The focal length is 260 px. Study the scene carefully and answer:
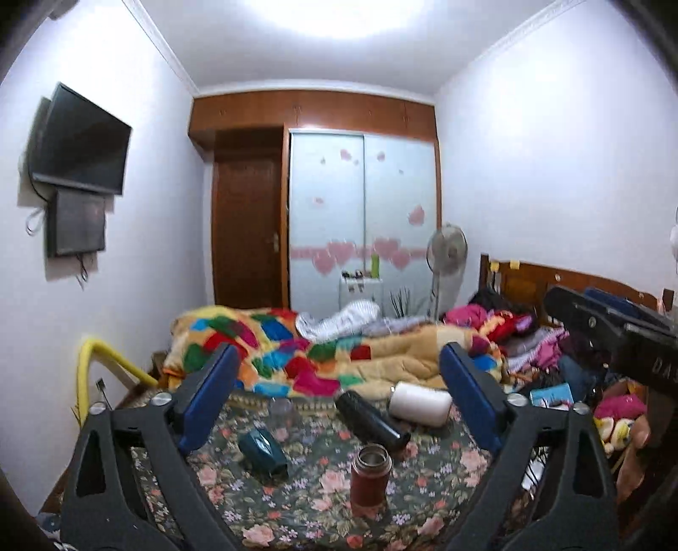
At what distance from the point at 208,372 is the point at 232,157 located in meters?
3.178

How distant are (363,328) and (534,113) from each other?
5.356ft

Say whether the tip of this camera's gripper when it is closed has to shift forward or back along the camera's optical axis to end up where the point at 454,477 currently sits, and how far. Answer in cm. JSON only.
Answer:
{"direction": "forward", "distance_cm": 20.4}

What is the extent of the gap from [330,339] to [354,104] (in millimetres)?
2225

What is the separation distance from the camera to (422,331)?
0.962 meters

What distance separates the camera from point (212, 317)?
104.1 centimetres

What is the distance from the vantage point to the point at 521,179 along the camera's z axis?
1292 millimetres

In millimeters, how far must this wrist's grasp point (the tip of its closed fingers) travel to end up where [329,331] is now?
1100

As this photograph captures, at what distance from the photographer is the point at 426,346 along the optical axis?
0.907 m

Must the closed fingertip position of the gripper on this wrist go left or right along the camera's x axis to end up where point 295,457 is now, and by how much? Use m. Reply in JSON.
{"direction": "left", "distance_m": 0.086}

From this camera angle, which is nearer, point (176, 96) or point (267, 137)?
point (176, 96)

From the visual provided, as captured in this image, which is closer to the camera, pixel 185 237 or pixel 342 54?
pixel 342 54

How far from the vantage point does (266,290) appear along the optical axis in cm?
293.0

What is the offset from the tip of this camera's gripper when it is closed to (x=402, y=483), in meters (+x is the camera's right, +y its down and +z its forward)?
(0.112, 0.339, 0.212)

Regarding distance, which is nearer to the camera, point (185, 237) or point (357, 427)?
point (357, 427)

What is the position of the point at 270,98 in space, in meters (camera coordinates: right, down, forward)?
(-0.676, -1.699, 2.054)

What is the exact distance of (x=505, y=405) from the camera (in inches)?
2.77

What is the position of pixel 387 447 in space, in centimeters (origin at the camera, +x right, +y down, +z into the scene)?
(8.8, 32.1, 39.8)

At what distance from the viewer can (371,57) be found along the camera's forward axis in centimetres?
161.5

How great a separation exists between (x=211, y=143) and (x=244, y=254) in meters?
1.343

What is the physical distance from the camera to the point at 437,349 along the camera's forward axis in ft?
2.902

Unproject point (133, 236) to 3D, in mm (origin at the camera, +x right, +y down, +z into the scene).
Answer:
(-1366, -241, 1314)

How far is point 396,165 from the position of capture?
234.6 centimetres

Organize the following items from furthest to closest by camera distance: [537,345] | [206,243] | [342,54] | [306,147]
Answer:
[206,243] → [306,147] → [342,54] → [537,345]

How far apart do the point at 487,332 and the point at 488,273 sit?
71.4 centimetres

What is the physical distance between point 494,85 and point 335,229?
1892mm

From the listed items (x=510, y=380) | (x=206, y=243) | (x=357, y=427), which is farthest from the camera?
(x=206, y=243)
